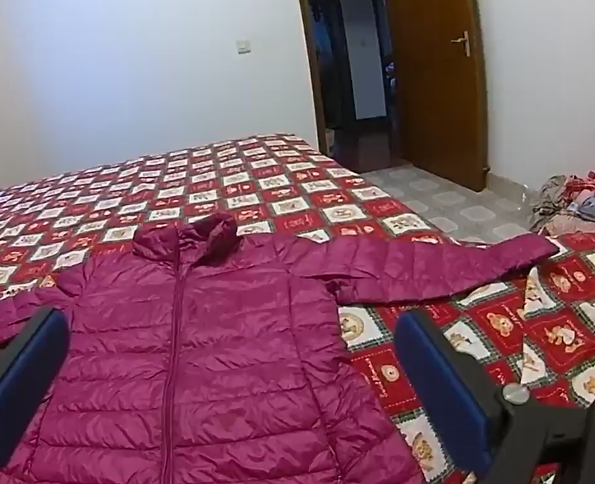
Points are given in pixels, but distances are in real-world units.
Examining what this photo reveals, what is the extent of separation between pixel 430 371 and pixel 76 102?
99.17 inches

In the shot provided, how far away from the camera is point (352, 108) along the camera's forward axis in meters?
4.155

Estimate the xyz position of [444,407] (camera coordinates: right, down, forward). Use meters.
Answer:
(0.040, 0.043, 0.091)

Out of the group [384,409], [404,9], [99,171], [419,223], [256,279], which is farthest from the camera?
[404,9]

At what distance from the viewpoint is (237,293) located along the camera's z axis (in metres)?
0.531

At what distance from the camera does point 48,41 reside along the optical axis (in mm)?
1798

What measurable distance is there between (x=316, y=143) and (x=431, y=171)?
0.911m

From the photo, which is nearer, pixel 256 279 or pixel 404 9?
pixel 256 279

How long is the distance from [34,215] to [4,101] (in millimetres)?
1560

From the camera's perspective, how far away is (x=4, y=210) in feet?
3.557

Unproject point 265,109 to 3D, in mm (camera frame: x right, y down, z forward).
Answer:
(-196, -855, 2432)

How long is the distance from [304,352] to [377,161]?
9.755 feet

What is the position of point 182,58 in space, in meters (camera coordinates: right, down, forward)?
(-0.680, -1.126, 2.141)

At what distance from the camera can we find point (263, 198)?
35.67 inches

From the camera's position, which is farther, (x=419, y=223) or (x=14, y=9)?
(x=14, y=9)

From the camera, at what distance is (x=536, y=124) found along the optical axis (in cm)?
177.7

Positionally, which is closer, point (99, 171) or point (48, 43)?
point (99, 171)

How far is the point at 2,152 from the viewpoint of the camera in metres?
1.949

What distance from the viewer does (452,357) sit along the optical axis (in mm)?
95

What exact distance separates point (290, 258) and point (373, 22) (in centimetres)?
419.5

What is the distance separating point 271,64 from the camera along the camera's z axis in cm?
233.1

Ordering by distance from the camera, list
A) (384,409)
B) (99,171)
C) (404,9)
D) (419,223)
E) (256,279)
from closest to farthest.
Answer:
(384,409) → (256,279) → (419,223) → (99,171) → (404,9)

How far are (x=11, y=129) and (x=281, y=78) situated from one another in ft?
5.952
